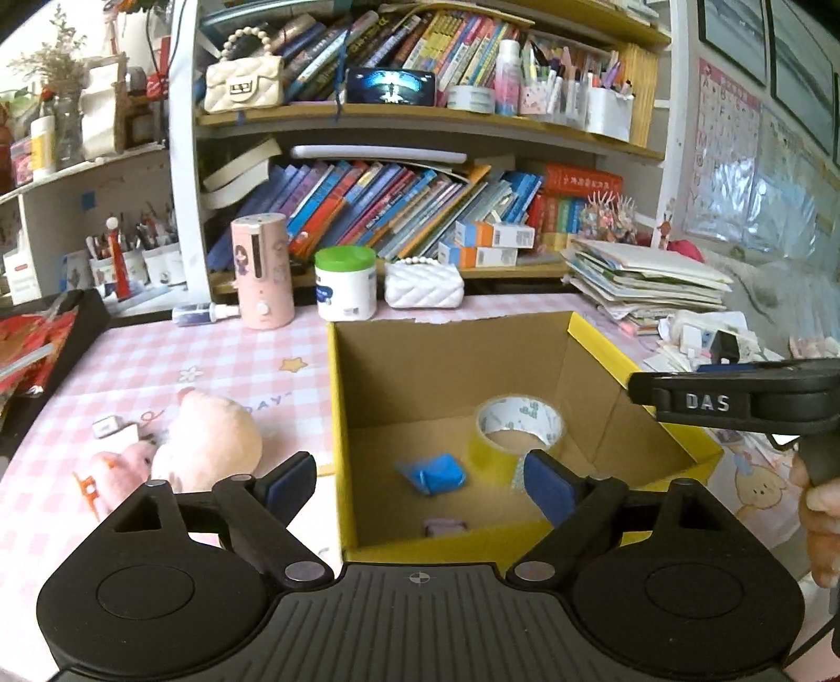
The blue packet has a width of 0.030 metres.
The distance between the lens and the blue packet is 0.312 metres.
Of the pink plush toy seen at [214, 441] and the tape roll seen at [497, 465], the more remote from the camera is the tape roll.
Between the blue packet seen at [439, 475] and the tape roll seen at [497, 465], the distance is 0.050 metres.
